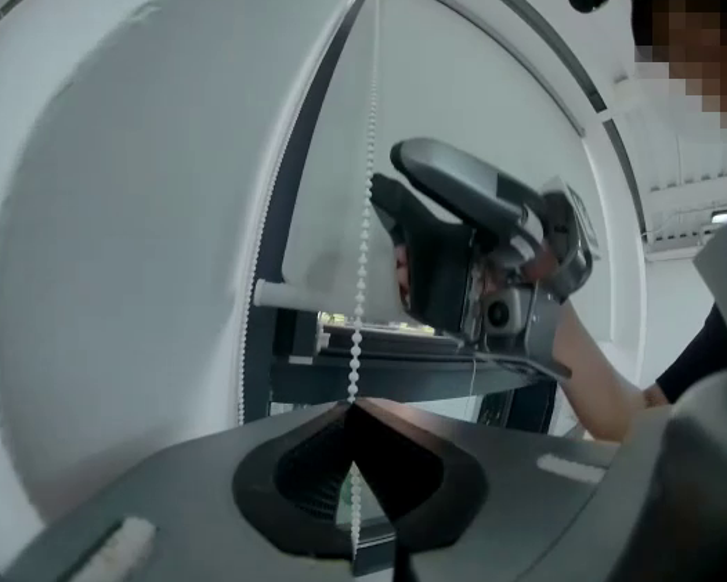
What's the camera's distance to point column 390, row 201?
14 cm.

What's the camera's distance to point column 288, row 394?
26 cm.

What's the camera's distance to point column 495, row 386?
42 cm.

